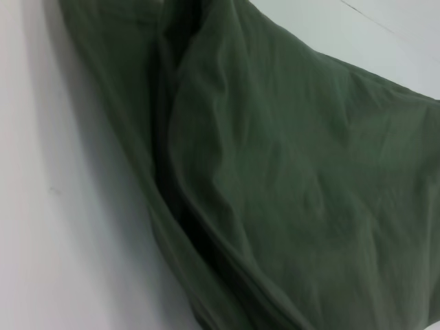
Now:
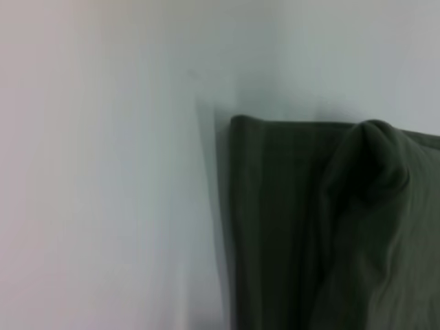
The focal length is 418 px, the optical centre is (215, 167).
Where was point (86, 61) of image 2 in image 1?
out of view
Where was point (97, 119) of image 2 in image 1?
out of view
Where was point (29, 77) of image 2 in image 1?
out of view
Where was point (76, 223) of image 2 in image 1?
out of view
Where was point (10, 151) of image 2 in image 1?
out of view
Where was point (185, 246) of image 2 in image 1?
out of view
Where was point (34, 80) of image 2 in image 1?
out of view
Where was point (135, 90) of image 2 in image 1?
out of view
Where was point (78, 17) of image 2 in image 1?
out of view
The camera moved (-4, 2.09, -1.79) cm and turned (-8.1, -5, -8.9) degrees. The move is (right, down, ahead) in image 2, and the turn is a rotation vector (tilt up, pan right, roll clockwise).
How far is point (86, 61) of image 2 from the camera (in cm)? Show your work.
Same point in image 1: out of view, so can't triangulate
Estimated depth ≈ 17.0 cm
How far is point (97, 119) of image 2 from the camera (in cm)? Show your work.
Same point in image 1: out of view, so can't triangulate
Estimated depth ≈ 17.0 cm
